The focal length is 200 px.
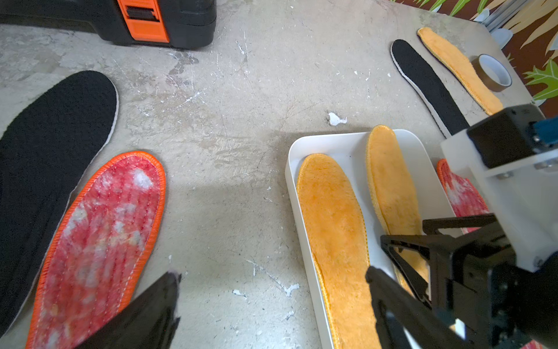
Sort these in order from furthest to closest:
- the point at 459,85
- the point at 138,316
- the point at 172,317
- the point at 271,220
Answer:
1. the point at 459,85
2. the point at 271,220
3. the point at 172,317
4. the point at 138,316

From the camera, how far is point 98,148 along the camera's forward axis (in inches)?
7.55

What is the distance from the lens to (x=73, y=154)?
0.185 meters

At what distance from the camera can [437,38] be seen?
429mm

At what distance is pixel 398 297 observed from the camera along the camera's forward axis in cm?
7.5

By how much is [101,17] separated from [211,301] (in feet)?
0.926

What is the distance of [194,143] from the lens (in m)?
0.222

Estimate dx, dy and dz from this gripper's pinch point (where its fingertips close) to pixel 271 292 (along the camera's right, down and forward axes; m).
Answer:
(-0.005, 0.059, 0.093)

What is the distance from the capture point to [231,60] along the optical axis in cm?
27.7

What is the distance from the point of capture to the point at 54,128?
0.190 metres

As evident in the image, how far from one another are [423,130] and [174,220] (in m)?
0.386

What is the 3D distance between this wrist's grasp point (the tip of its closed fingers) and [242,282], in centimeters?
10.8

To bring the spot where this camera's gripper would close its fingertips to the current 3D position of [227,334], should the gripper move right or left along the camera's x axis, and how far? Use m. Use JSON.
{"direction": "left", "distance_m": 0.043}

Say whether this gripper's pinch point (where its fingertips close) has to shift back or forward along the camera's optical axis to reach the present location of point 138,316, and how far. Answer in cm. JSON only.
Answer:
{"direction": "back", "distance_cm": 2.7}

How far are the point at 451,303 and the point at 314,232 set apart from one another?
11.0 centimetres

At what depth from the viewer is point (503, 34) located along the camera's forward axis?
56.5 centimetres

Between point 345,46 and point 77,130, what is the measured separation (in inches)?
15.74

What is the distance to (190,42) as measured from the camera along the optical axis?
0.777 ft

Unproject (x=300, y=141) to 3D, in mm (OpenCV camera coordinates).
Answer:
(26, -31, 213)

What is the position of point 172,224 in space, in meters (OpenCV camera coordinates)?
(-0.102, 0.048, 0.190)

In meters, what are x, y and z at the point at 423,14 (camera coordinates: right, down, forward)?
(0.357, -0.357, 0.476)

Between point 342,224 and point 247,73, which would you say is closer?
point 342,224

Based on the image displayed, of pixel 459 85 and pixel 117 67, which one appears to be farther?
pixel 459 85

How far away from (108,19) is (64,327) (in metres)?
0.260

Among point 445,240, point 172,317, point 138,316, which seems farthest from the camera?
point 445,240

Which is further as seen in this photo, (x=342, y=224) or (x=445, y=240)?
(x=342, y=224)

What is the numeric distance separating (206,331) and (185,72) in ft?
0.881
